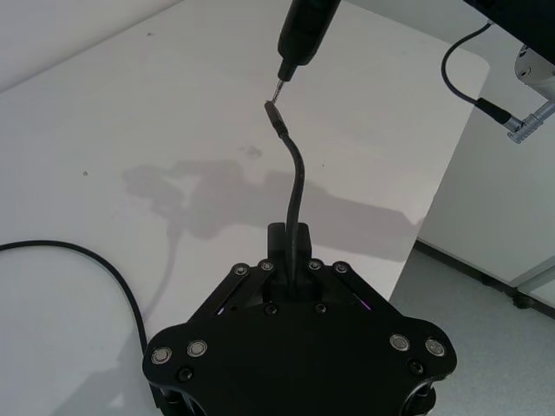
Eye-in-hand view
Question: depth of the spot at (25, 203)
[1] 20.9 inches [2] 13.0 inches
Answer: 2

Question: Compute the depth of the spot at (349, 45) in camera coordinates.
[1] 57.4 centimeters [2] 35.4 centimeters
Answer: 1

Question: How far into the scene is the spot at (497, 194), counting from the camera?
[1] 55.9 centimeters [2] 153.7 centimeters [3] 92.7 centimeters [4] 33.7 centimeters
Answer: 3

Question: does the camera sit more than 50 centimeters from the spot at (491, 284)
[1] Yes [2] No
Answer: 1

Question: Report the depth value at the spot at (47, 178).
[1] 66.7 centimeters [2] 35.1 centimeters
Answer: 2

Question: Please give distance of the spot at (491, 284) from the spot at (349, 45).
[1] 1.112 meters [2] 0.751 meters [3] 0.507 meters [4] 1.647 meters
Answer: 1

